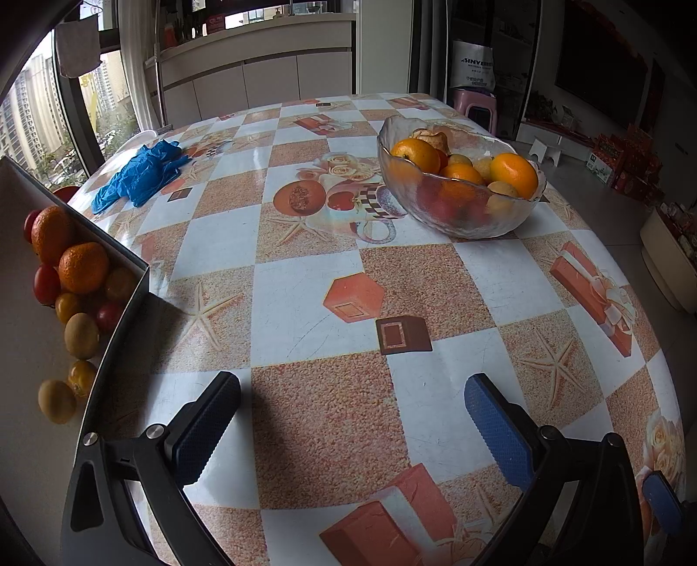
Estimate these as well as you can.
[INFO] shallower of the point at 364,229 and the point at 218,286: point at 218,286
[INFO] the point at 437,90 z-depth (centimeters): 106
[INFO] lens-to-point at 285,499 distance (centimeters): 8
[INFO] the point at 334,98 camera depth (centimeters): 40
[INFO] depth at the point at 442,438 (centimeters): 10
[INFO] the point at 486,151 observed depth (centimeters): 18
